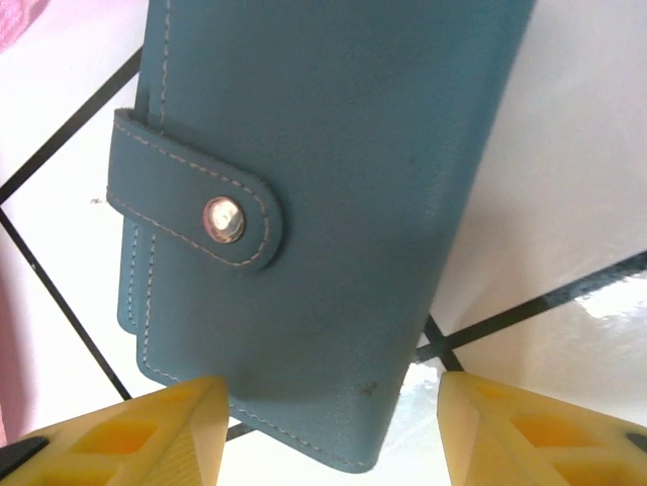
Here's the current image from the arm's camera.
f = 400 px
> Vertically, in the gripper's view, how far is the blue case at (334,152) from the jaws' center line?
Jog 5.5 cm up.
